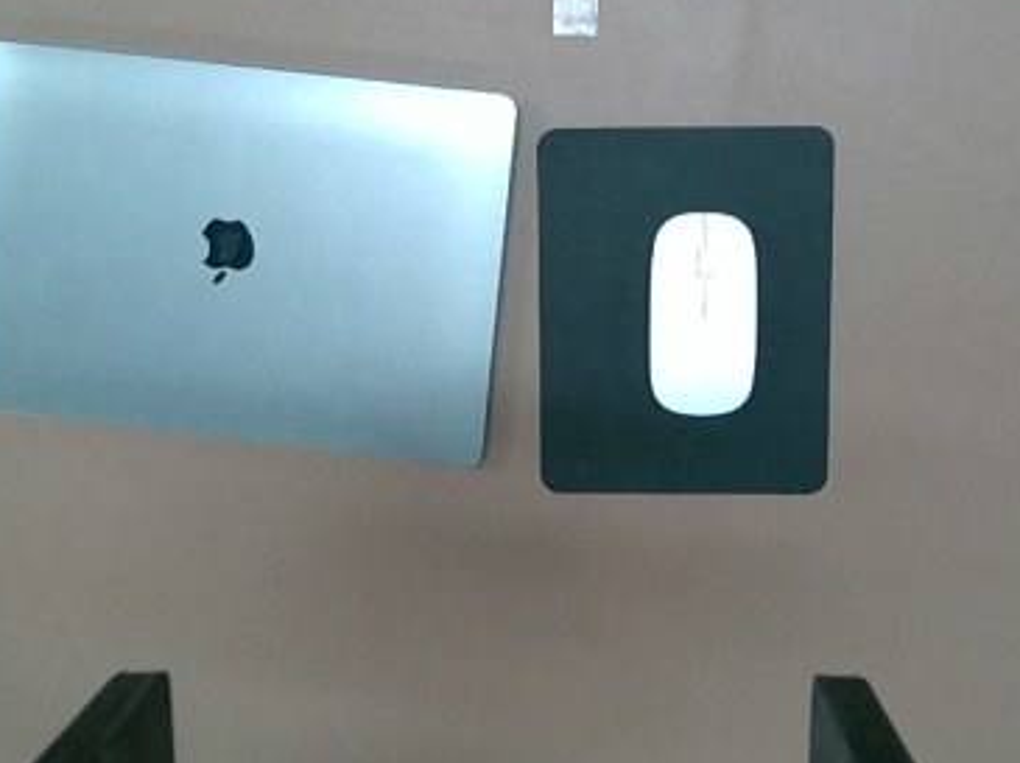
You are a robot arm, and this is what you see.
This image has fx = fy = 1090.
Query: Find the true width of the white mouse seen at (705, 258). Report lengths in inches. No need to be exact.
Result: 2 in
Query: What would the white mouse seen at (705, 258) measure tip to tip (inches)? No need to be exact.
Result: 4 in
Query: Range to the white mouse seen at (705, 258) (inches)? No need to be exact.
Result: 24 in
